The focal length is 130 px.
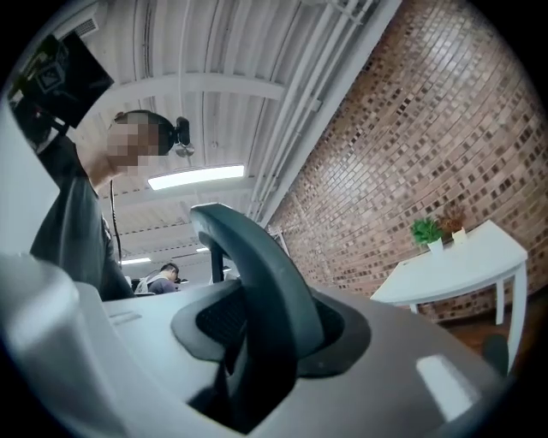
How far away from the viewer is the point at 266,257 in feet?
0.241

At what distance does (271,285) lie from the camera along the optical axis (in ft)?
0.225

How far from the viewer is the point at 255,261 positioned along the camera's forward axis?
7.5 centimetres

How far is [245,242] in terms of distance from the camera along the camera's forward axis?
7.8cm

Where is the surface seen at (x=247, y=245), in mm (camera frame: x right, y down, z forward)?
(-16, 19, 77)

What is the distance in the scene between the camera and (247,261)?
7.7cm

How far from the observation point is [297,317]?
0.204 ft

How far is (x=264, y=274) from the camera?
71 millimetres

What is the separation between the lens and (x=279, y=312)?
6.5 cm

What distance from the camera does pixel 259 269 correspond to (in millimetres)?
73
